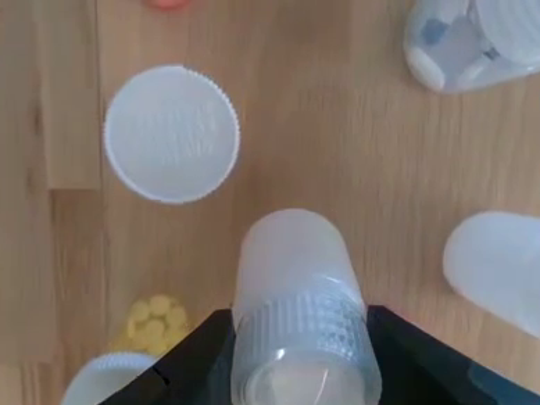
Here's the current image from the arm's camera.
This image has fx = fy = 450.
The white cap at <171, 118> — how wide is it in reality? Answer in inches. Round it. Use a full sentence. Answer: Width-wise, the white cap at <171, 118> comes in at 1 inch.
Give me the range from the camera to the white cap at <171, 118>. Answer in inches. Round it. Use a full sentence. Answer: The distance from the camera to the white cap at <171, 118> is 3 inches.
